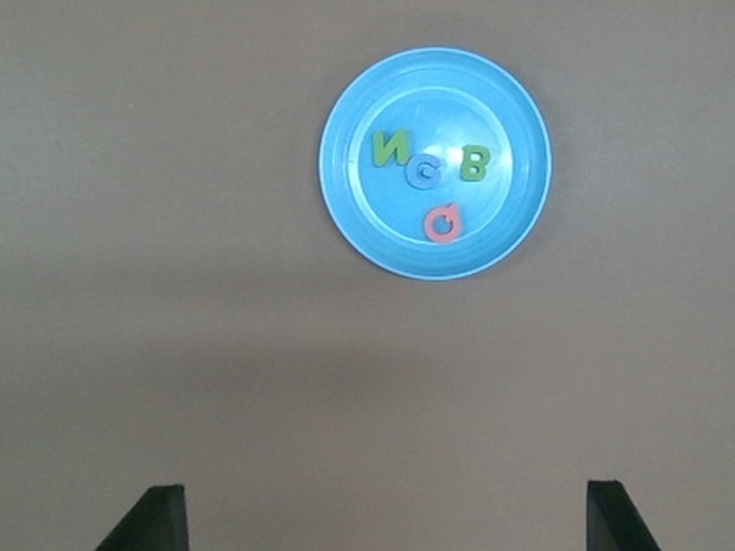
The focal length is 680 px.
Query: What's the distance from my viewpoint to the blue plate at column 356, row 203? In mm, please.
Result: About 596 millimetres.
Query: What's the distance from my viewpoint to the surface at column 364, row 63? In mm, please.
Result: About 592 millimetres.
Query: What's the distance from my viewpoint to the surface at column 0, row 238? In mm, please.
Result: About 650 millimetres.
